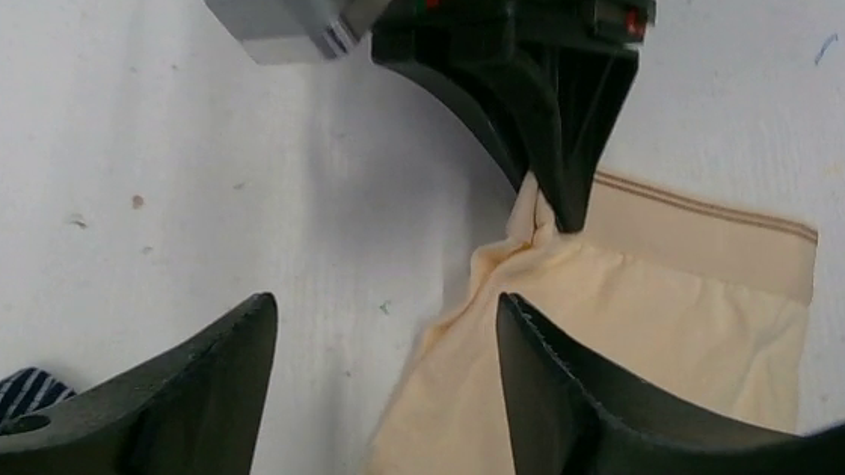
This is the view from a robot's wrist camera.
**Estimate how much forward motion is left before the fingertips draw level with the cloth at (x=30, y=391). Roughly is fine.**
I'd say 2 centimetres.

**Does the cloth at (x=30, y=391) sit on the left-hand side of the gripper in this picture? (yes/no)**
yes

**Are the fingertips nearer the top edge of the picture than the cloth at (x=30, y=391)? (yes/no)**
Yes.

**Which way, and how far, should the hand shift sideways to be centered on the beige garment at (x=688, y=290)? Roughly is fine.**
Close to 13 centimetres to the right.

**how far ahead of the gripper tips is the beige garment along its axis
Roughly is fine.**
About 7 centimetres.

